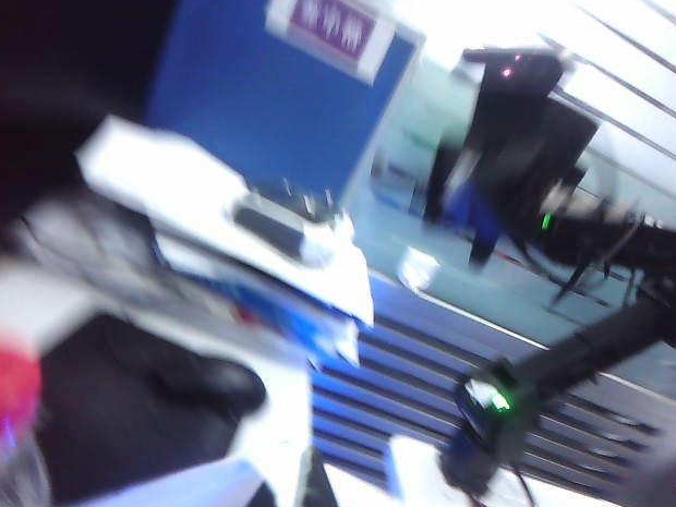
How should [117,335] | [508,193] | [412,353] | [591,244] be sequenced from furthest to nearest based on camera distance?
[412,353]
[117,335]
[591,244]
[508,193]

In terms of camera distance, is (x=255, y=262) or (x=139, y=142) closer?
(x=255, y=262)

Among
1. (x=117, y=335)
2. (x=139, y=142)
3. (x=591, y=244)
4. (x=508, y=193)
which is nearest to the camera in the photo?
(x=508, y=193)

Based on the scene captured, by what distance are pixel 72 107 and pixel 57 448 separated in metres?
0.404

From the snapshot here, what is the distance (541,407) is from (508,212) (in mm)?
308

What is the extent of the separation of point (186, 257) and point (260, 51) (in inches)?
13.81

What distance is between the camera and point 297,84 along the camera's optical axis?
0.763 metres

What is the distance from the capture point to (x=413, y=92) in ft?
2.731

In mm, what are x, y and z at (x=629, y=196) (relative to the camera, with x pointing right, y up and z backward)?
(540, 105, -909)

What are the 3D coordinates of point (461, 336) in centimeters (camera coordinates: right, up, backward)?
(25.1, -16.8, -99.7)

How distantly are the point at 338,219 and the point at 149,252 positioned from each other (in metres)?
0.248

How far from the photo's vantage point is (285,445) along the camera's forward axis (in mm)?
505

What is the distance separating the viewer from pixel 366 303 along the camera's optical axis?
0.646m

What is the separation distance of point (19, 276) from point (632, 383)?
1131 millimetres

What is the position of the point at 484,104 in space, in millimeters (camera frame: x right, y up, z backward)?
(100, 102, -337)

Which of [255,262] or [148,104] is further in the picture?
[148,104]

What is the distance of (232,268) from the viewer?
60.2 centimetres

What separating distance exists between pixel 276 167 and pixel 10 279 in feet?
1.323

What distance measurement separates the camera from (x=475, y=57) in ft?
1.057

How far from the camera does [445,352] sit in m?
1.008

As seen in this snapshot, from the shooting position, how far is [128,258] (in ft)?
1.984

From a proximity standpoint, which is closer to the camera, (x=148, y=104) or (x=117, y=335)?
(x=117, y=335)

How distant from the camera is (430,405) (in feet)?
3.456
